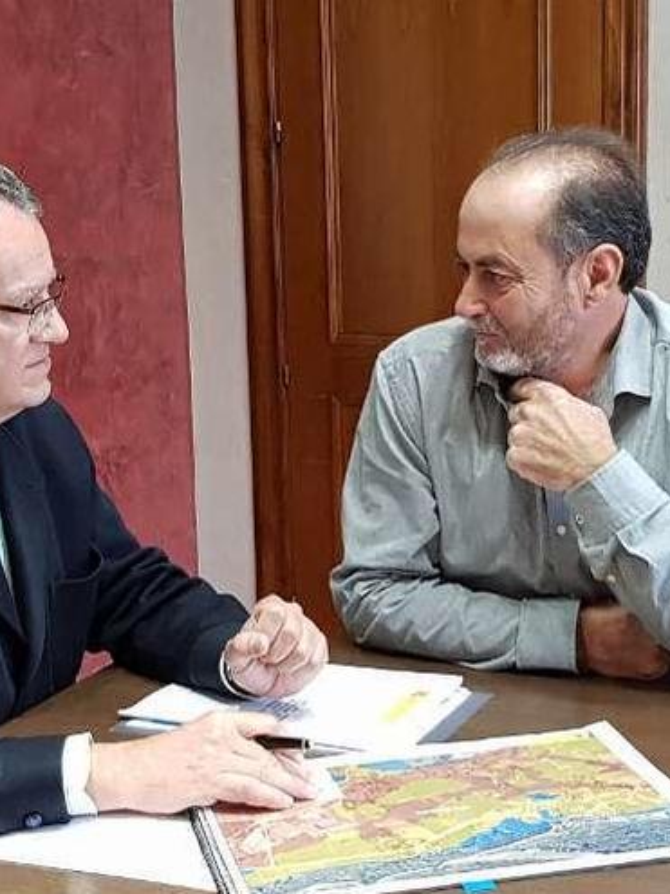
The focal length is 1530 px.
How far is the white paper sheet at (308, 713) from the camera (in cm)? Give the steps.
Opposite edges: (122, 708), (477, 706)
Real size ≈ 36.4 cm
Size in the image = √((477 - 122)² + (708 - 706)²) = 355 px
Depth = focal length · real size / size in the image = 1530 · 36.4 / 355 = 156.9 cm
